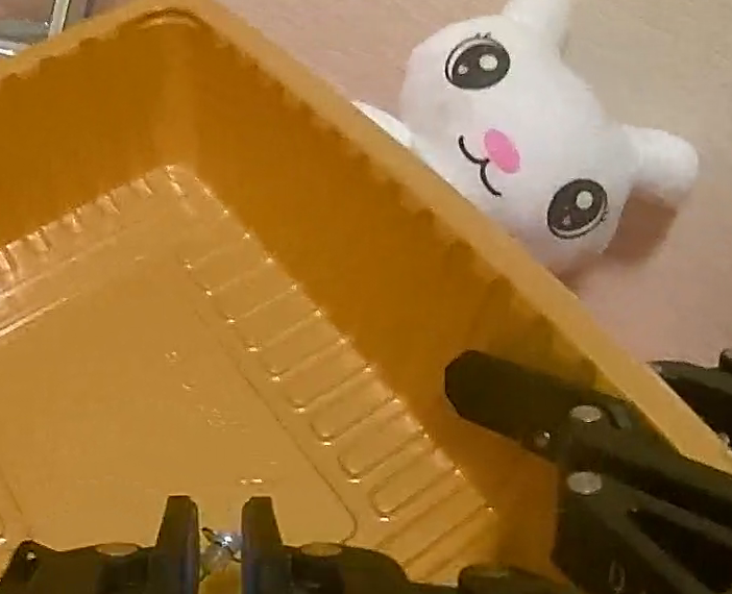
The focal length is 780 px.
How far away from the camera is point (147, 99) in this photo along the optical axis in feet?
0.958

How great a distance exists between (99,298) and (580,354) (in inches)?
6.87

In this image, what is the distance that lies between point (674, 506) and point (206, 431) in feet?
0.512

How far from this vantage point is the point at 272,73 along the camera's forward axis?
25.1cm

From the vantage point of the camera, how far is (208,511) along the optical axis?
22.7cm

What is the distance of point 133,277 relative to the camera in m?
0.279

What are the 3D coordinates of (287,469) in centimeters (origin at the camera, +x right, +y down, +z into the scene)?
(-2.4, 5.3, 23.6)

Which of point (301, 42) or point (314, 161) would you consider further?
point (301, 42)

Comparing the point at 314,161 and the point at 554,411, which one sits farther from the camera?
the point at 314,161

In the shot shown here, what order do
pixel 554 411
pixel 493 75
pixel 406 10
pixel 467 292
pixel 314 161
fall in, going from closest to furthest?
pixel 554 411, pixel 467 292, pixel 314 161, pixel 493 75, pixel 406 10

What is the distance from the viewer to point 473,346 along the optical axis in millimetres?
216

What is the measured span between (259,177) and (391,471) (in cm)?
11.4

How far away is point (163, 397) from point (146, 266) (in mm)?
57

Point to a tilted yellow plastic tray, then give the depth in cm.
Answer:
(78, 312), 26.9 cm

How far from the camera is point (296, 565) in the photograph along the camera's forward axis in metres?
0.105

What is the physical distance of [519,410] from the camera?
190 millimetres

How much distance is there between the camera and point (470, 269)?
207 millimetres

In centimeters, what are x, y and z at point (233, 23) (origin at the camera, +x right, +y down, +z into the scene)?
(-4.7, -10.2, 27.3)
